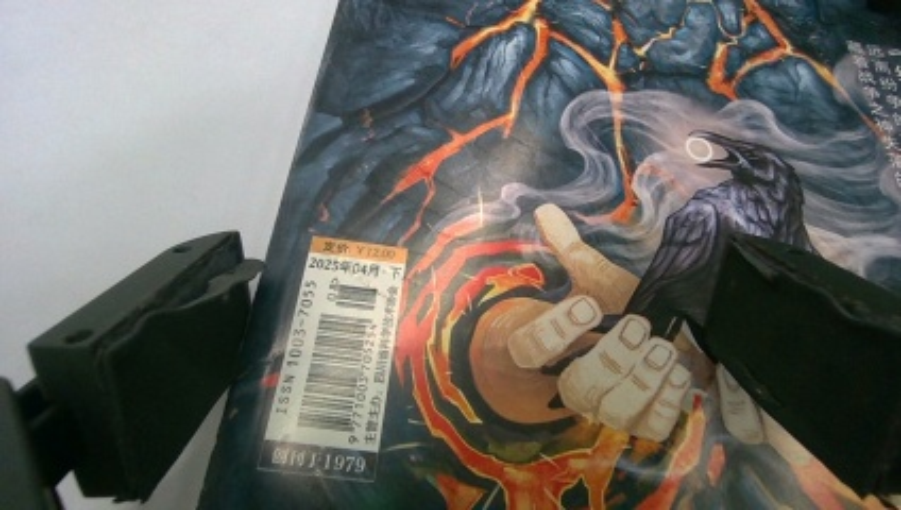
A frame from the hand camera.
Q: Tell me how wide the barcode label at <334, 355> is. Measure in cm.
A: Something like 1.8cm.
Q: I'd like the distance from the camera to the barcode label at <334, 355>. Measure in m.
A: That's 0.079m.
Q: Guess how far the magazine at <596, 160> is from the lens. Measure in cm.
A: Approximately 9.9cm.
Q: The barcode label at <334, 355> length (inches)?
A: It comes to about 1.6in.
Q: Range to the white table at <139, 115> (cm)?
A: 10.8cm from the camera.
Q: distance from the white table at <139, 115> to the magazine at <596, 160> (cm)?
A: About 10.6cm.
